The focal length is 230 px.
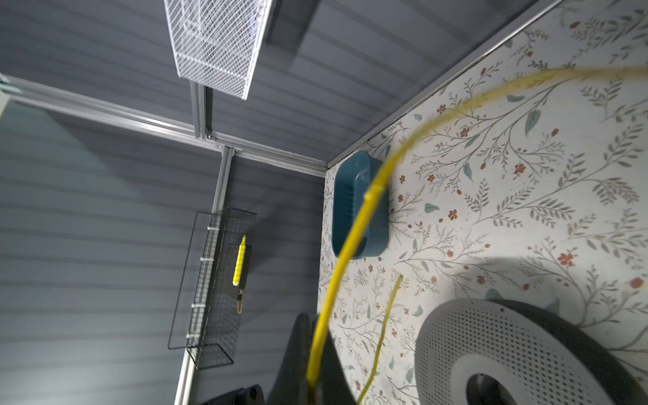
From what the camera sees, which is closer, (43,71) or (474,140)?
(474,140)

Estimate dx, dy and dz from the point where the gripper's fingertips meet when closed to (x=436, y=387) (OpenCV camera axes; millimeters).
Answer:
(162, 179, 198)

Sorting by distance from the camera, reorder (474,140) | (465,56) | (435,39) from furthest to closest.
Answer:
(465,56) > (435,39) > (474,140)

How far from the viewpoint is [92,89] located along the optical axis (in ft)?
2.01

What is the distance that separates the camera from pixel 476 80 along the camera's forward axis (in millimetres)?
379

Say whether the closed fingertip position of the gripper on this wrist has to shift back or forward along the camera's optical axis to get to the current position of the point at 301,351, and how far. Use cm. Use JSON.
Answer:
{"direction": "back", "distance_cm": 2.3}

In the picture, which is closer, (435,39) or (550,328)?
(550,328)

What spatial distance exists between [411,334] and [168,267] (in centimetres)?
65.8

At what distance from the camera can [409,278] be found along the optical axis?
1.448ft

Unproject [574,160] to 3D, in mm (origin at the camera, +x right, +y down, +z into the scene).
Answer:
(299, -39, 257)

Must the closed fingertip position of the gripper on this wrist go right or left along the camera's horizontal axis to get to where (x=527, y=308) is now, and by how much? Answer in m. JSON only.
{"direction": "right", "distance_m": 0.257}

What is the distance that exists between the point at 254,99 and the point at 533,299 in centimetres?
63.6

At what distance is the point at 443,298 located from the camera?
0.37 m

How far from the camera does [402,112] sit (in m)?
0.55

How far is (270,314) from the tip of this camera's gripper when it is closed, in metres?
0.75

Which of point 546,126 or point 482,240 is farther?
point 482,240

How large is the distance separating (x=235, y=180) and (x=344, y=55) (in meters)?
0.53

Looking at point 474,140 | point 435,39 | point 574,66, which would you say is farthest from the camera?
point 435,39

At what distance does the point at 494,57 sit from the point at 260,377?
0.93 m

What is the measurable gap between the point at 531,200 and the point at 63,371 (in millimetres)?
991

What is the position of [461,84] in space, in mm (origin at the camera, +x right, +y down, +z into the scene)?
(266, -188, 402)

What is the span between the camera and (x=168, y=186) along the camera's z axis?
71.0 centimetres

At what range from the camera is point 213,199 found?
75.3cm

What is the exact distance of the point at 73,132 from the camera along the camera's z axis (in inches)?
25.31

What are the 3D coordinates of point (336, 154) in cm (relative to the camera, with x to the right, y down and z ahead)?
(9.3, -15.3, 86.1)

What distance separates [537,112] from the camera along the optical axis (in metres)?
0.30

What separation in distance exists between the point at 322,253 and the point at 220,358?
1.350 feet
